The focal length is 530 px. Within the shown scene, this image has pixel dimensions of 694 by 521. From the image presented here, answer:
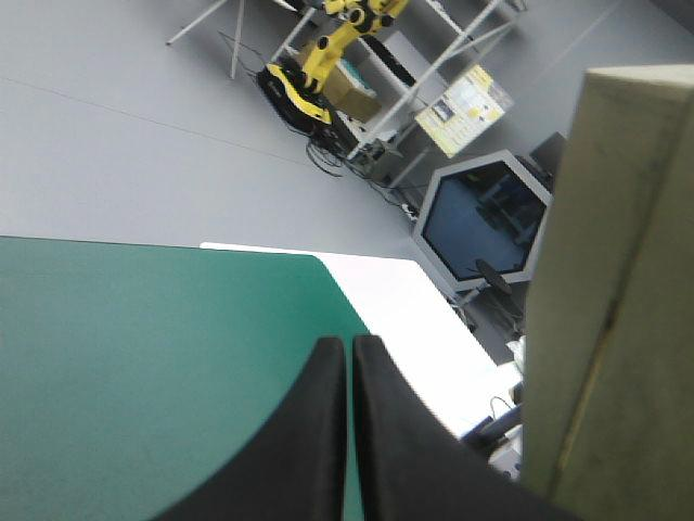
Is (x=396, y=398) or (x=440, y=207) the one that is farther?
(x=440, y=207)

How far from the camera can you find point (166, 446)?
553mm

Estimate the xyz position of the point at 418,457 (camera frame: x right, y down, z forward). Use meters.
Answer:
(0.010, 0.030, 0.072)

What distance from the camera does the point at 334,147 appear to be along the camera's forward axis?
521.1 centimetres

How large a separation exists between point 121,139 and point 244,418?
98.16 inches

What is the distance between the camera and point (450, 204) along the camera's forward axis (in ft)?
16.540

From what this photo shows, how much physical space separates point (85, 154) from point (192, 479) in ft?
7.595

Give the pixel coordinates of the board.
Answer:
[618, 304]

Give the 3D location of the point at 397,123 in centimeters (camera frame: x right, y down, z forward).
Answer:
(56.0, -113.6, 549.3)

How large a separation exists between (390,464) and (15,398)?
1.726 ft

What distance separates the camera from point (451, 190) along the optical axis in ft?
16.549

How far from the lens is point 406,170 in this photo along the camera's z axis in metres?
5.691

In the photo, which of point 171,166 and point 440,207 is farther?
point 440,207

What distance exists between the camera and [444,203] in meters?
5.074

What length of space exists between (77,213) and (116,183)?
1.138ft

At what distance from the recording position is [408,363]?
149.2cm

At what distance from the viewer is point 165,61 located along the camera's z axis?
12.735 ft

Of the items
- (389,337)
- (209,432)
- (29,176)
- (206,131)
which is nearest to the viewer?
(209,432)
